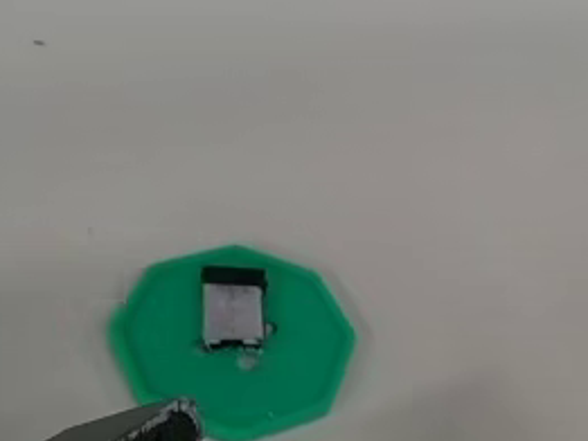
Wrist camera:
Question: The surface at column 269, row 372 — depth (inches)?
Answer: 6.9

Question: The green disc near column 233, row 343 — depth (inches)?
Answer: 7.0

Question: The surface at column 111, row 437 — depth (inches)?
Answer: 3.3

